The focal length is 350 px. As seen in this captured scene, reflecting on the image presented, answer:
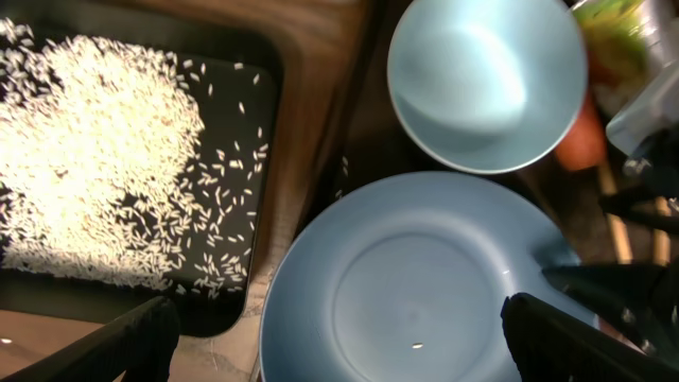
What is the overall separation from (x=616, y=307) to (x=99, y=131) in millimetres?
332

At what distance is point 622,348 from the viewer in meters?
0.063

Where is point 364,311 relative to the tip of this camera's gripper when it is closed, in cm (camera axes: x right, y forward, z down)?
(1.7, 14.9, 5.2)

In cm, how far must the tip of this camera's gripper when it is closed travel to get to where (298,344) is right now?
14.4

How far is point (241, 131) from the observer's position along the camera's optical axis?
0.788ft

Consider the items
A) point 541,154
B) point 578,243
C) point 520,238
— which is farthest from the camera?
point 578,243

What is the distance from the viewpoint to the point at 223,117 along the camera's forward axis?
239mm

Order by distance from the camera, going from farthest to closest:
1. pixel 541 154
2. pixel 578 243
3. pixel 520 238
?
pixel 578 243, pixel 520 238, pixel 541 154

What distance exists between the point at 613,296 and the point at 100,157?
0.325 metres

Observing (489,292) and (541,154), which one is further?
(489,292)

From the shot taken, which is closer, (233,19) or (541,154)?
(541,154)

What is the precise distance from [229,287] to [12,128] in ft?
0.601

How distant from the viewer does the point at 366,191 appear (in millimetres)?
217

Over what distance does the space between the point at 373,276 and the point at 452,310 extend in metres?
0.063

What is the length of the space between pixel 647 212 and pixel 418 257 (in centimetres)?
13.6

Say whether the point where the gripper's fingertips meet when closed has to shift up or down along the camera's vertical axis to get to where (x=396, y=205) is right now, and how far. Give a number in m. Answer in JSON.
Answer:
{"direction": "up", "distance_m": 0.024}

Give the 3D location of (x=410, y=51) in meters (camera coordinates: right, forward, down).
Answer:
(0.047, 0.238, -0.097)

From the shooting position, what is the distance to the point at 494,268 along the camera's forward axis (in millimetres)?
246

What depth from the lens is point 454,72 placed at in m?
0.241

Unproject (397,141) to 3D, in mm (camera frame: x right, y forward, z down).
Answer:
(39, 246, -35)

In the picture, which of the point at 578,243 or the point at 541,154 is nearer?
the point at 541,154

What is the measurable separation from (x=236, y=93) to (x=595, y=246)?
0.928 ft

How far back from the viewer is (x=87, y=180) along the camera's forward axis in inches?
9.27

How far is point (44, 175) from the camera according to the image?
0.234m

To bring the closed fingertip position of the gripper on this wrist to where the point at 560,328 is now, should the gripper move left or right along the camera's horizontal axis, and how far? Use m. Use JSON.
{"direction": "right", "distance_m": 0.048}

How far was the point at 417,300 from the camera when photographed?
0.807 feet

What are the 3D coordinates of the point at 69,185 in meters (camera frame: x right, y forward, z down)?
(-0.188, 0.235, -0.004)
